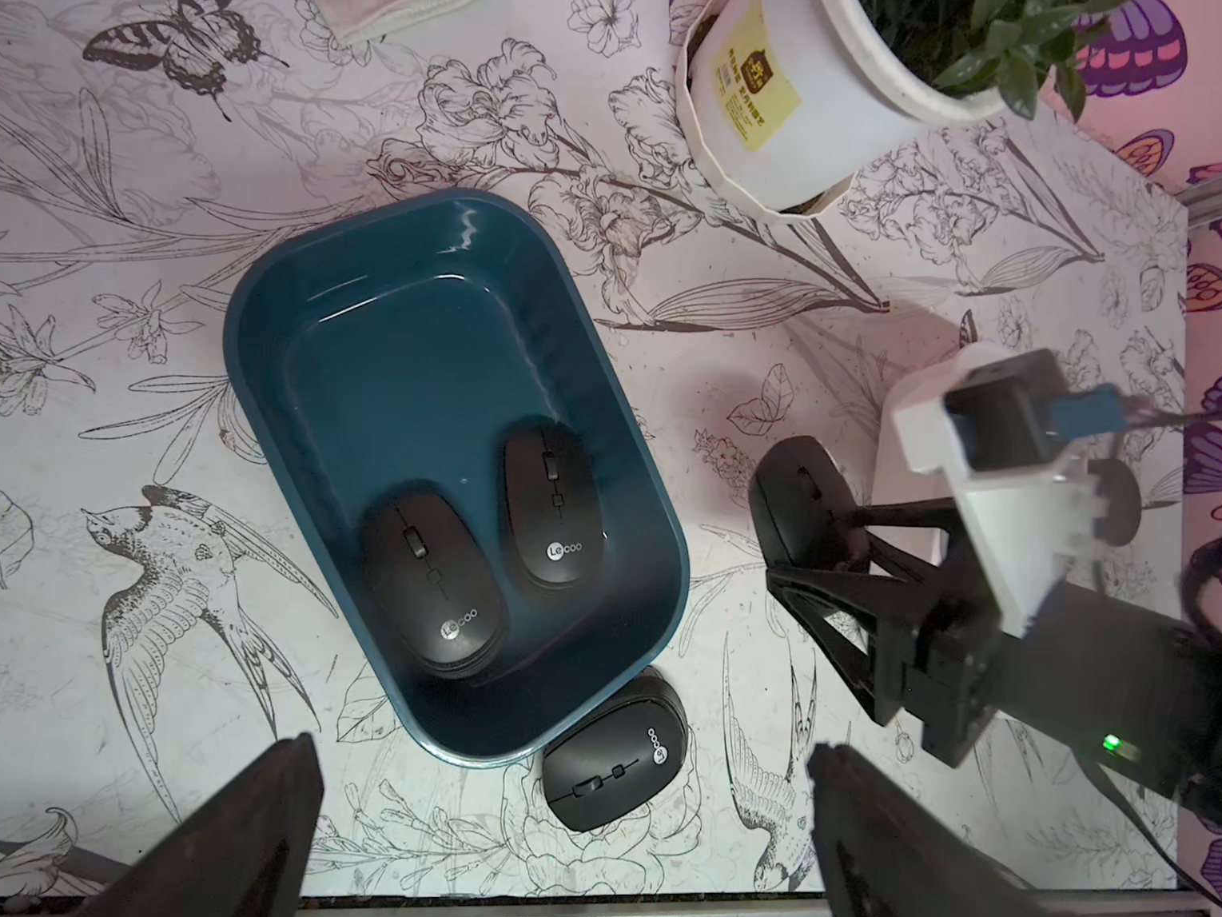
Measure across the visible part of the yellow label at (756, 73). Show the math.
Physical size: about 4.1 cm
Endpoints: (718, 89), (778, 64)
Size in the image = sqrt((778 - 718)^2 + (89 - 64)^2) = 65 px
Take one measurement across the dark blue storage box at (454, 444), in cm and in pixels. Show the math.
Physical size: about 24.5 cm
Endpoints: (349, 219), (581, 716)
Size in the image = sqrt((581 - 349)^2 + (716 - 219)^2) = 548 px
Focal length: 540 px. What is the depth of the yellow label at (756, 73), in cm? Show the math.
Depth = focal length * physical size / size in the image = 540 * 4.1 / 65 = 34.1 cm
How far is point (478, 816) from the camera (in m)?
0.31
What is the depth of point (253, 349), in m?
0.25
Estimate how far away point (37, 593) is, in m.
0.25
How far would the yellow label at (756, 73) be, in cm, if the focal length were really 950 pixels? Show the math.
Depth = focal length * physical size / size in the image = 950 * 4.1 / 65 = 59.9 cm
